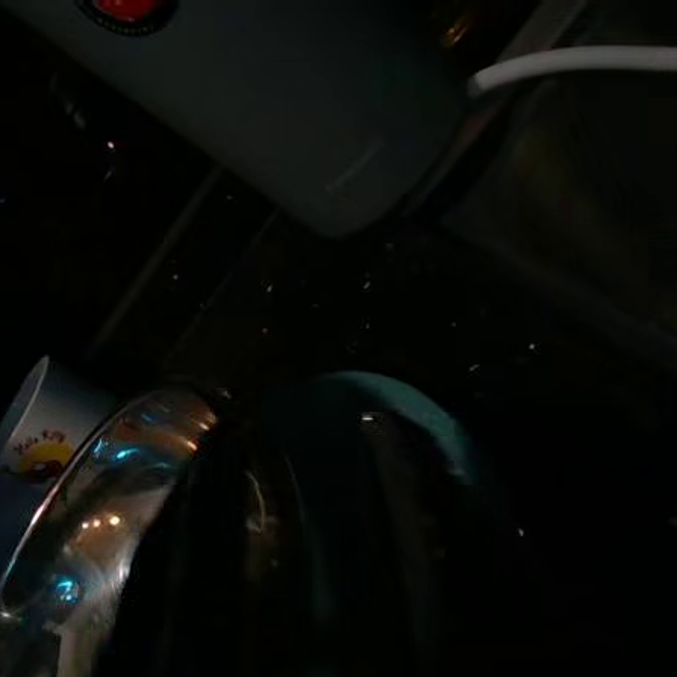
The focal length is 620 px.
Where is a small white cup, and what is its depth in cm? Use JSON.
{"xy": [56, 408], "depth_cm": 41.7}
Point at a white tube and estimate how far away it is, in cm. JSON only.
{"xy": [648, 59], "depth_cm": 33.6}
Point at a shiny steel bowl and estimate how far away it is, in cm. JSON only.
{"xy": [46, 629], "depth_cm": 22.7}
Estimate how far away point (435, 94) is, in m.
0.331
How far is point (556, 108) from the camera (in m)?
0.338
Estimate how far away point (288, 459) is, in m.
0.100
